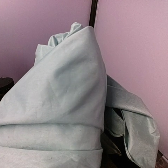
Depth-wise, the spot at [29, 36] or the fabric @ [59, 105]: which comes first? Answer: fabric @ [59, 105]
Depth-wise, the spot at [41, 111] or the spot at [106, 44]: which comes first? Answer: spot at [41, 111]
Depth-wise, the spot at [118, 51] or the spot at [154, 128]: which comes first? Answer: spot at [154, 128]
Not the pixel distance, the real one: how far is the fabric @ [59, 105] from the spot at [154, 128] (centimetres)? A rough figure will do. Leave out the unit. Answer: 8
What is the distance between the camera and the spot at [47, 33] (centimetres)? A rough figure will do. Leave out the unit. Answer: 69
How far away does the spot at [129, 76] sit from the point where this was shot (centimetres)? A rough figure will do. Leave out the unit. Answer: 63
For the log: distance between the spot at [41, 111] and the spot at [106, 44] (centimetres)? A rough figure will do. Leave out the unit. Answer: 76
